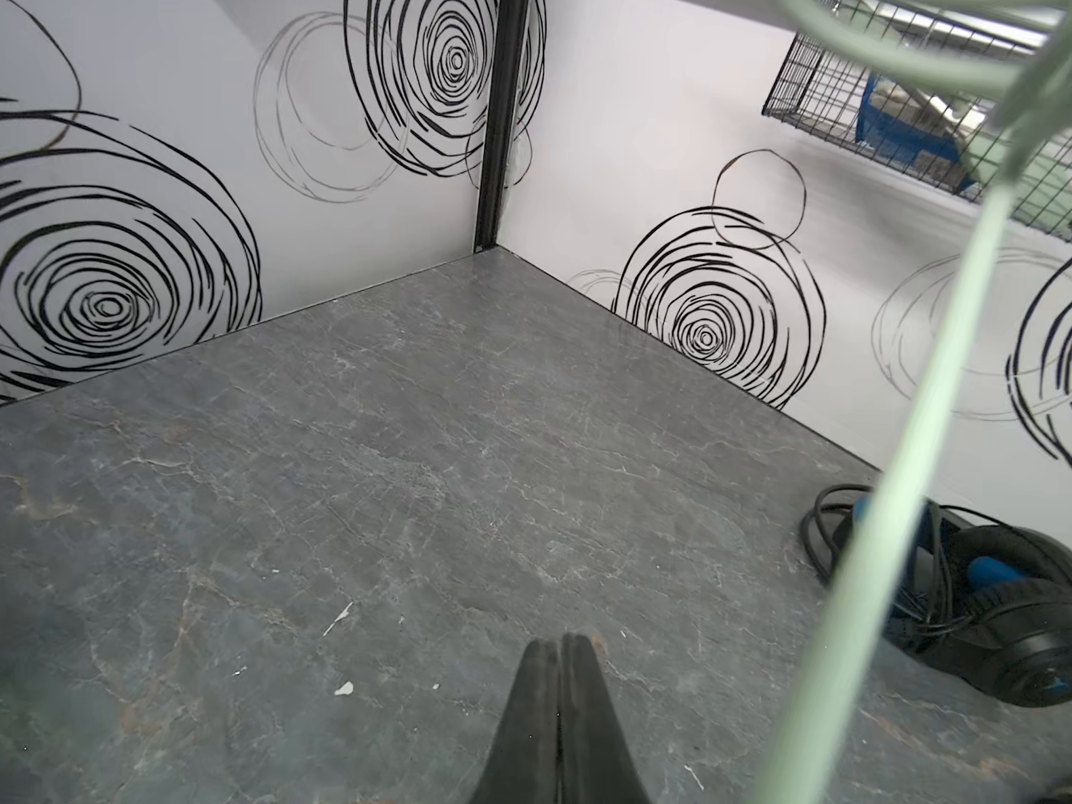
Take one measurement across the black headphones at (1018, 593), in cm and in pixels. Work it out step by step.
Actual span ≈ 14.7 cm
Endpoints: (984, 692), (1040, 533)
Span in pixels = √((1040 − 984)² + (692 − 533)²) = 169 px
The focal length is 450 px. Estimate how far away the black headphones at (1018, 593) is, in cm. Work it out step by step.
Distance from the camera = focal length × actual span / span in pixels = 450 × 14.7 / 169 = 39.1 cm
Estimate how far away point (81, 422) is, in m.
0.377
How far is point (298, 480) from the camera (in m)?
0.387
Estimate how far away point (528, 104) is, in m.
0.740
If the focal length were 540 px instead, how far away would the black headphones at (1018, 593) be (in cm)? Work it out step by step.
Distance from the camera = focal length × actual span / span in pixels = 540 × 14.7 / 169 = 47.0 cm
